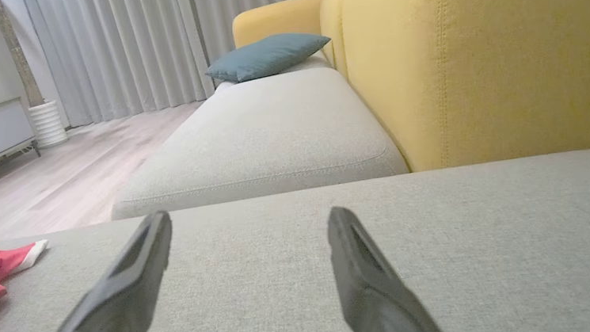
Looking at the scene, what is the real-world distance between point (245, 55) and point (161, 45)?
7.375 feet

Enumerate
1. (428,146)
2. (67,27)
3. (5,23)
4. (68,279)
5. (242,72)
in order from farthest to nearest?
(67,27) > (5,23) > (242,72) > (428,146) > (68,279)

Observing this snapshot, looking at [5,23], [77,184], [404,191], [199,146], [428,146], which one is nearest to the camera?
[404,191]

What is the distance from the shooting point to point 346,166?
66.9 cm

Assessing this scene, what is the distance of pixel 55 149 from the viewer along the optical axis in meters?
3.036

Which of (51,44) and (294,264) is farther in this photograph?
(51,44)

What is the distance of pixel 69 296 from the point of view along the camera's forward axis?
1.096 ft

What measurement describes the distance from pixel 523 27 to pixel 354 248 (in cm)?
55.2

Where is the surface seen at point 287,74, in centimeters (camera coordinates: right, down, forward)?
(-3.2, -36.1, 158.5)

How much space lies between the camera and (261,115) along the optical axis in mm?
962

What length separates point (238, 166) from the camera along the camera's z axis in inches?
27.54

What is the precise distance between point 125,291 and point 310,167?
59.8cm

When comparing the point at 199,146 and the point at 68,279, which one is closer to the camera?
the point at 68,279

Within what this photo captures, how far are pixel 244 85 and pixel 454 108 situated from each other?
3.648 ft

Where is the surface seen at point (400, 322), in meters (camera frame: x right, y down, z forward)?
(0.019, 0.029, 0.074)

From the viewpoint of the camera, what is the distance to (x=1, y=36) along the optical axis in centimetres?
314.7

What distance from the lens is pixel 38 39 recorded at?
3.673 m

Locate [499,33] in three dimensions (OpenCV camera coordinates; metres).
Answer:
(0.257, -0.167, 0.537)

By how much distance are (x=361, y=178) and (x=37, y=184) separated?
221.9 cm

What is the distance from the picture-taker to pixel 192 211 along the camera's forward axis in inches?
19.70

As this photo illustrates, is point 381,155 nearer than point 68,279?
No

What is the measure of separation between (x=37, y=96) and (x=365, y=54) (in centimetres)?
325.1

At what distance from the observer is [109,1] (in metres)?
3.569
